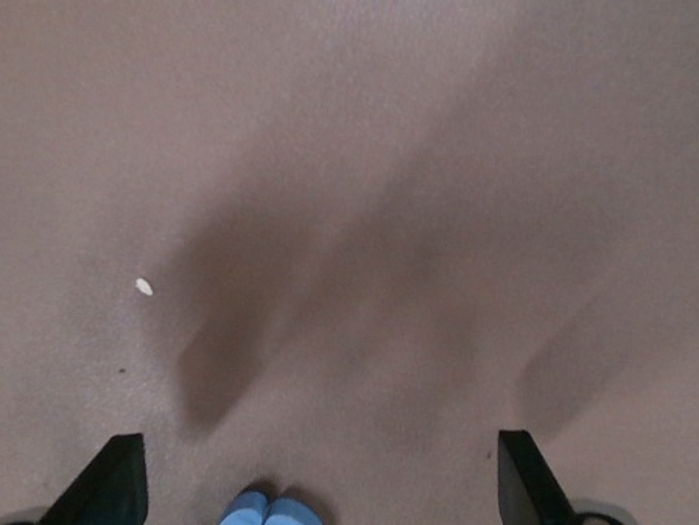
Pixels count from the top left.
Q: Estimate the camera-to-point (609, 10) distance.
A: 5.3in
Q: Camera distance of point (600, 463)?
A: 6.4in
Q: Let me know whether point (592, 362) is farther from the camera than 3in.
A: Yep
